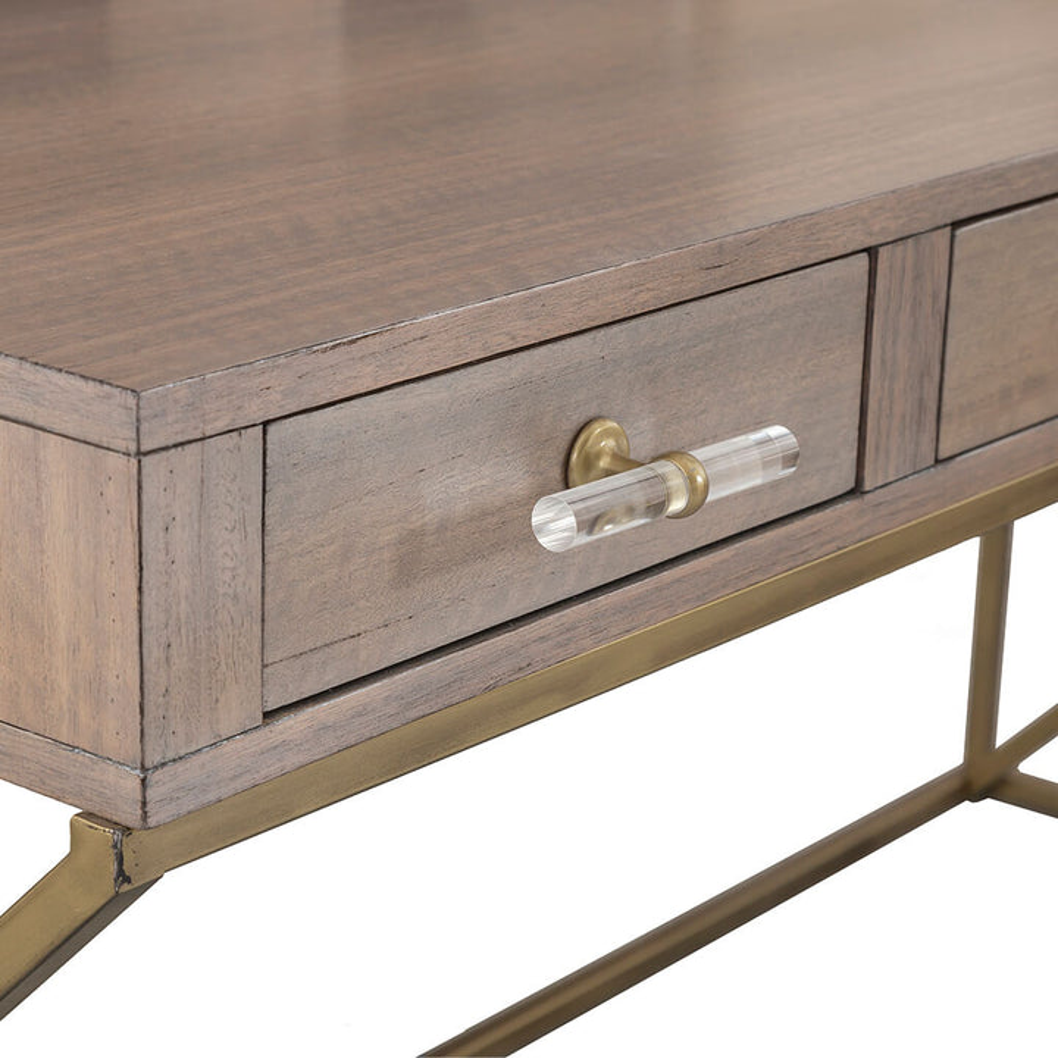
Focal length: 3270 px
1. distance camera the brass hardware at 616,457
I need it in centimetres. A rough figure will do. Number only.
95
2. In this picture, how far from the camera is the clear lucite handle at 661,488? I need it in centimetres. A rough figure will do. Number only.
94
